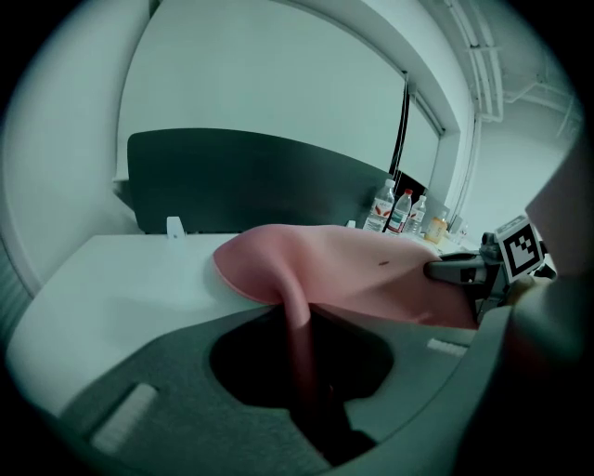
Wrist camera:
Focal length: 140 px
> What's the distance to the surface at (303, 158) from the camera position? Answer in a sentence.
The range from the camera to the surface at (303, 158) is 31.5 cm.
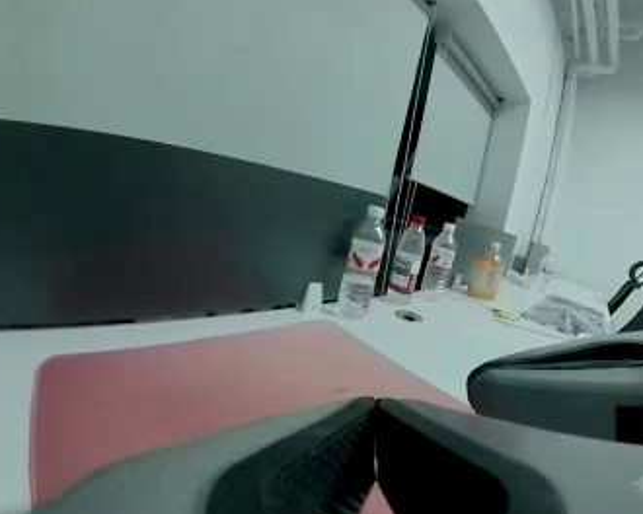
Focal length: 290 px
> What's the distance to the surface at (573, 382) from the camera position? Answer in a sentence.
The range from the camera to the surface at (573, 382) is 7.6 cm.
